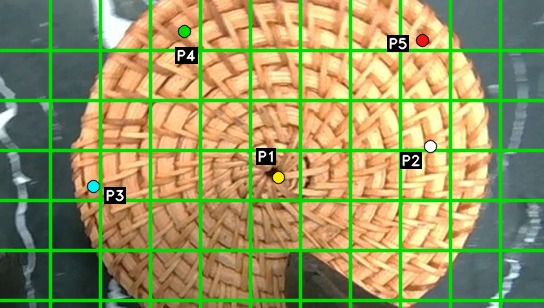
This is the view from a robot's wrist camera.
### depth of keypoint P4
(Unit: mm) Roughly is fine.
140 mm

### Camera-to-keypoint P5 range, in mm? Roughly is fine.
144 mm

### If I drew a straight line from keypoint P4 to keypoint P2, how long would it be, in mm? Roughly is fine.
68 mm

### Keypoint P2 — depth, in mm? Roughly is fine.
149 mm

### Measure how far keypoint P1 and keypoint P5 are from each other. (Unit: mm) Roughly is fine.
48 mm

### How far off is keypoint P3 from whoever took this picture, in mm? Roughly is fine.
144 mm

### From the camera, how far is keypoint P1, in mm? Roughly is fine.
147 mm

